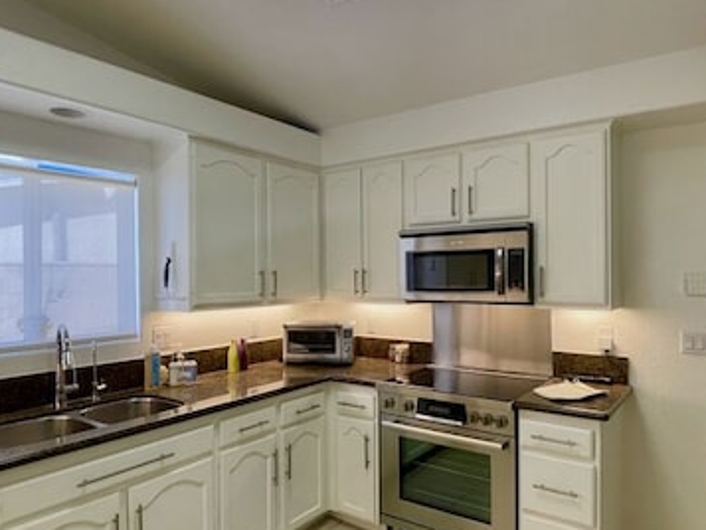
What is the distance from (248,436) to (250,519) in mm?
417

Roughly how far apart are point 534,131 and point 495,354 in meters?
1.31

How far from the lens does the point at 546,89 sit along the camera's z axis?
256cm

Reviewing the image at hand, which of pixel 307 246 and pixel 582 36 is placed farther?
pixel 307 246

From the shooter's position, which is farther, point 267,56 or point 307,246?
point 307,246

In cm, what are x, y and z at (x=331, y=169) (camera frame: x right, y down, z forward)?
(-15, -65, 339)

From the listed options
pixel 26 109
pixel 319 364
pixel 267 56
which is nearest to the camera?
pixel 26 109

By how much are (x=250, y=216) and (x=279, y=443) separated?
1313 mm

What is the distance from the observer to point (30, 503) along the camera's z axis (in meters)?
1.70

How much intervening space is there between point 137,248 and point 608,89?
2.59 metres

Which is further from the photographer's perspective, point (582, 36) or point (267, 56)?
point (267, 56)

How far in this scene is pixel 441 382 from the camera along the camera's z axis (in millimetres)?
2742

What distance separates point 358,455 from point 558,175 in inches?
74.6

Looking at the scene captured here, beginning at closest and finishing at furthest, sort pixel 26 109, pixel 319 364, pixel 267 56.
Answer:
pixel 26 109
pixel 267 56
pixel 319 364

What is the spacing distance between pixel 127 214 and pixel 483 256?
78.4 inches

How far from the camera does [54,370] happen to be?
94.4 inches

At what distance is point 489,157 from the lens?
276cm

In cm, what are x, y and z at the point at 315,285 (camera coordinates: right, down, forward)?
(-25, 15, 337)

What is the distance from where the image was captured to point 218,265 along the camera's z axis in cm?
281

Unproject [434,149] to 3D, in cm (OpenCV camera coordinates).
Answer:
(48, -68, 294)

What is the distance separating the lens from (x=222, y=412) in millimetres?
2352

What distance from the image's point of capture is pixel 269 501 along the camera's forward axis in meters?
2.58

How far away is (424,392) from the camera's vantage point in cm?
260
